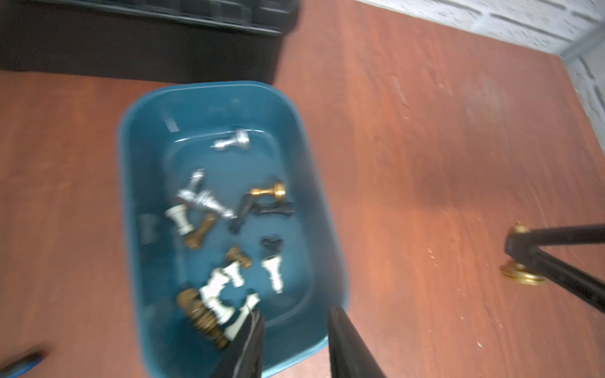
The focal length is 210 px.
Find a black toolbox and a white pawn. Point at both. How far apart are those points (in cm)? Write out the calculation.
Black toolbox: pixel (173, 41), depth ~ 21.0 cm
White pawn: pixel (175, 213), depth ~ 21.9 cm
Difference across the image ~ 16.1 cm
Depth difference = 21.9 - 21.0 = 0.9 cm
Straight-line distance = sqrt(difference across the image**2 + depth difference**2) = sqrt(16.1**2 + 0.9**2) = 16.1 cm
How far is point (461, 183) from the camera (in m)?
0.33
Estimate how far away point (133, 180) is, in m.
0.18
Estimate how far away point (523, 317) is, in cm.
29.3
